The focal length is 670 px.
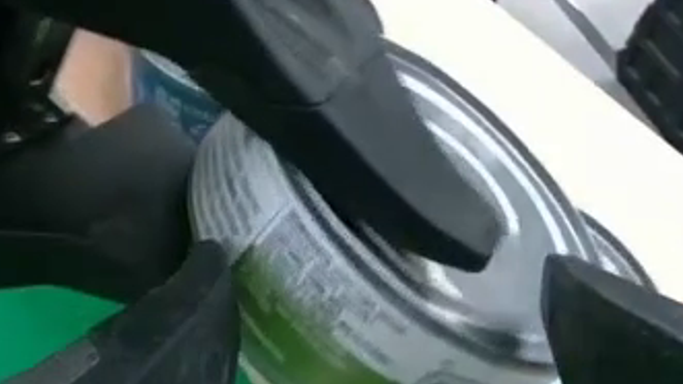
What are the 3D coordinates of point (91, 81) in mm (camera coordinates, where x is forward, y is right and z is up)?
(224, -85, 38)

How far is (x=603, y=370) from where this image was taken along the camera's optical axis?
9.0 cm

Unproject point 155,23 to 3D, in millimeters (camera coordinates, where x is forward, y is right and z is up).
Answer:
(90, -25, 23)

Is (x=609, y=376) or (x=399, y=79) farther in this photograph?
(x=399, y=79)

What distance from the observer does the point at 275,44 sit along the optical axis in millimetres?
91

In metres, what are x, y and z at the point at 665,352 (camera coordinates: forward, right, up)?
(0.075, 0.036, -0.018)

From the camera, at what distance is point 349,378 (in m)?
0.107

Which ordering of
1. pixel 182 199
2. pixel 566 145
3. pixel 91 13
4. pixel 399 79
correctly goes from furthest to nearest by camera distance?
pixel 566 145 → pixel 182 199 → pixel 399 79 → pixel 91 13

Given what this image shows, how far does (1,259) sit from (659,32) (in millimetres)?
1852

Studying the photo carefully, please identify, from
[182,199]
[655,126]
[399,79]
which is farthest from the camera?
[655,126]

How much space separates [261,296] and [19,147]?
0.059 m

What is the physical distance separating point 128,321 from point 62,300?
28.2 centimetres

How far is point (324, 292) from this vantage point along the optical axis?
0.336 ft

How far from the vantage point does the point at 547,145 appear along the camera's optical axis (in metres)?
0.259

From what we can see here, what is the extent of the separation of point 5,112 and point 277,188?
59mm

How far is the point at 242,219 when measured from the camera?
0.108 m

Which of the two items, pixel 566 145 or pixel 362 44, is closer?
pixel 362 44

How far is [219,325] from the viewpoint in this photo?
0.095 m

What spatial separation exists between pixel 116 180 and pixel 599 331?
9.2cm

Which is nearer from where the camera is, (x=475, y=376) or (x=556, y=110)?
(x=475, y=376)

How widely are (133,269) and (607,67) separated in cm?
191.5

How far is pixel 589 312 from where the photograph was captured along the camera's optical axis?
93mm

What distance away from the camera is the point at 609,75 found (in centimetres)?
180.9
